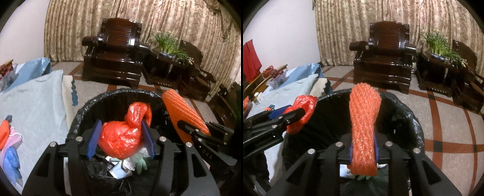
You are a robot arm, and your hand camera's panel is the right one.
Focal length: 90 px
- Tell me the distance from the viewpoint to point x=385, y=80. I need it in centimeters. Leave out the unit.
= 114.7
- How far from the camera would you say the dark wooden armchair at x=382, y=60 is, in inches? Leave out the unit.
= 45.6
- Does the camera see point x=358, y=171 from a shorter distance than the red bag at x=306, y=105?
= Yes.
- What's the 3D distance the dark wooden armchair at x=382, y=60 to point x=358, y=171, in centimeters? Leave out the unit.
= 129.6
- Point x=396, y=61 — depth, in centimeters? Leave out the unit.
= 110.9
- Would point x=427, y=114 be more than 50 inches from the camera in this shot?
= No.
